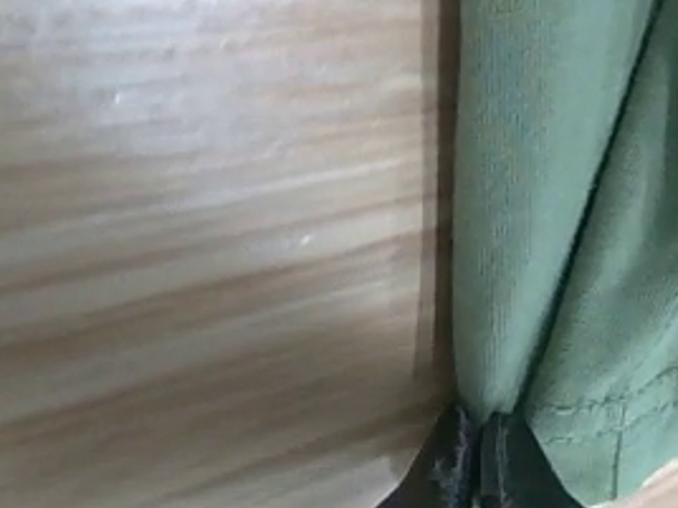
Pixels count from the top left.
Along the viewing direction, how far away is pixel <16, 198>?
99 millimetres

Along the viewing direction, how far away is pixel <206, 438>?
124 millimetres

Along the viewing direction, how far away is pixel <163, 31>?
100 millimetres

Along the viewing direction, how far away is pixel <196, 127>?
106 millimetres

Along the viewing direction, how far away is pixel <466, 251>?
131 millimetres

